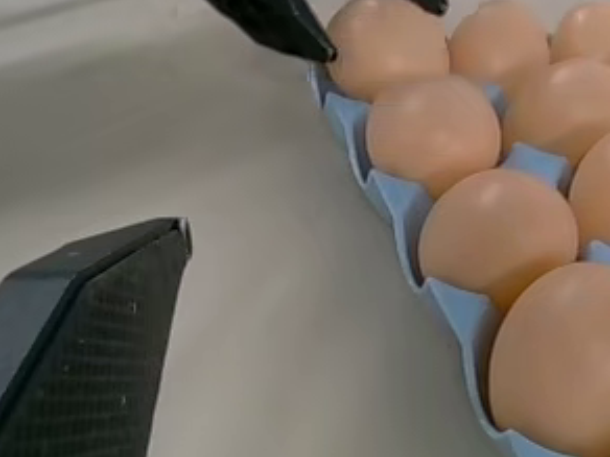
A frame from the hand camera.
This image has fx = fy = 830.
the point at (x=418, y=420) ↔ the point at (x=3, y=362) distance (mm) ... 166
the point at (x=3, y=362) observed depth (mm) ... 71
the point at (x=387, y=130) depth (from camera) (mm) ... 265
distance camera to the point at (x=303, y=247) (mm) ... 278
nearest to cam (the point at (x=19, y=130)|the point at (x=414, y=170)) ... point at (x=414, y=170)
